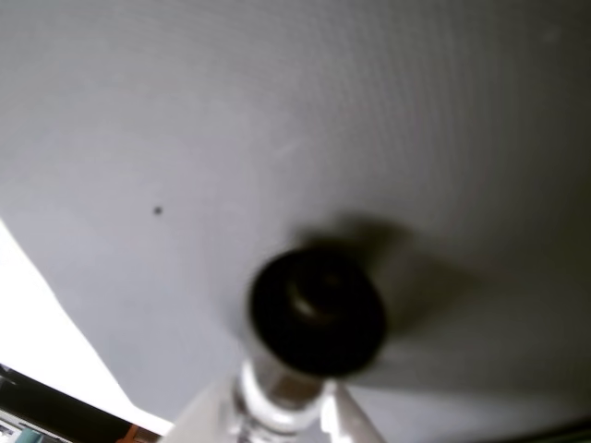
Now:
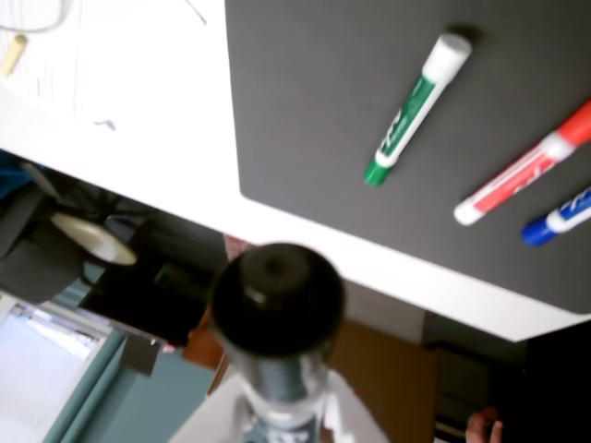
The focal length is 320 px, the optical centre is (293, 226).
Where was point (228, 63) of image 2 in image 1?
[44, 279]
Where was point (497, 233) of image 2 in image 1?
out of view
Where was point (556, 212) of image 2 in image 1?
out of view
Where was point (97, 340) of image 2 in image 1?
[10, 433]
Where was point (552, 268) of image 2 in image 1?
out of view
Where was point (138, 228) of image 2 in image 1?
hidden
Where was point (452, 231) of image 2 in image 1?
out of view
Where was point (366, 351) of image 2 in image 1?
out of view
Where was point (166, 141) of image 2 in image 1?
out of view
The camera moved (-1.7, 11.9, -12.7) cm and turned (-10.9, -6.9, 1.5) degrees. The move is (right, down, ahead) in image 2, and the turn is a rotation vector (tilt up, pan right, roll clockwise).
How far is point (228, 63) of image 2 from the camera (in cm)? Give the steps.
In image 1: (44, 279)
Lens distortion: small
Corrected for the turn = (44, 279) rotated by (10.9, 6.9, -1.5) degrees = (104, 221)
Parallax in y = 221 - 63 = 158 px
Pixels from centre = 221 - 226 = -5 px
Depth = (focal length × move down - pixels from centre × move ahead) / parallax = (320 × 11.9 - (-5) × (-12.7)) / 158 = (3808 - 63.5) / 158 = 3744.5 / 158 = 23.7 cm
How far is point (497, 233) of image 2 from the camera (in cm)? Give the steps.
In image 1: out of view, so can't triangulate
Depth by eye ≈ 28.2 cm
